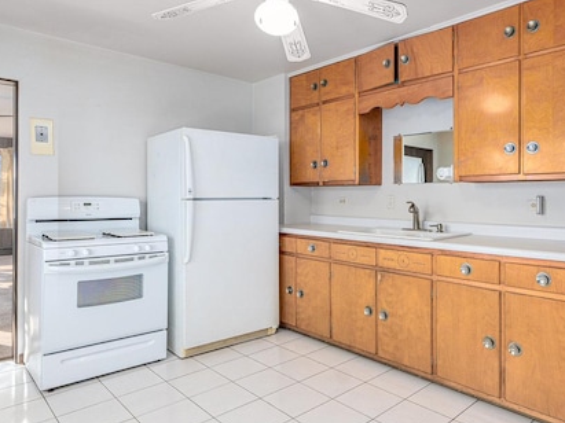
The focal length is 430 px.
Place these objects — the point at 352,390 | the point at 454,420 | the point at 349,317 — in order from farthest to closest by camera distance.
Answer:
1. the point at 349,317
2. the point at 352,390
3. the point at 454,420

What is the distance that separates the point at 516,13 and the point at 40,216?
3458 millimetres

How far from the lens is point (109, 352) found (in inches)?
119

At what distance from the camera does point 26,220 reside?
3234mm

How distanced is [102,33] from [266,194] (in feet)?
5.54

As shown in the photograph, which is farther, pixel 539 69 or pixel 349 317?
pixel 349 317

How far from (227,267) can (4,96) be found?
13.1ft

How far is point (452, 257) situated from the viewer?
8.12 feet

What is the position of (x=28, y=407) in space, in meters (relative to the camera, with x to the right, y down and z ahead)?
(-1.44, 1.12, 2.61)

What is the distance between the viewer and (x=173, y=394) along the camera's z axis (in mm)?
2691

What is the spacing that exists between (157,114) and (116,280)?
5.12 feet

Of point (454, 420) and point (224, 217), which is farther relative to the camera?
point (224, 217)

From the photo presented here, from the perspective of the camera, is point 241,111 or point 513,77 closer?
point 513,77

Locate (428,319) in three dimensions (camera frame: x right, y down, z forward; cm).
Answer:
(91, 67, 262)

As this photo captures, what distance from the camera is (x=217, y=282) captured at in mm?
3402

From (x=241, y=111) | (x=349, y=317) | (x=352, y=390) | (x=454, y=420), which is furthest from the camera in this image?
(x=241, y=111)

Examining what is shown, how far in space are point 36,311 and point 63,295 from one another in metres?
0.25

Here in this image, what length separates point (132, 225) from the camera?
3673mm

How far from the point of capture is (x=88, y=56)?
3.51 metres

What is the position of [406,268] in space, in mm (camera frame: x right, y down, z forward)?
(809, 370, 2740)

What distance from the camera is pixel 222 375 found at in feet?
9.66

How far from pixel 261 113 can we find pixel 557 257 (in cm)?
316

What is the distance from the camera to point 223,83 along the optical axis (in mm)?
4313
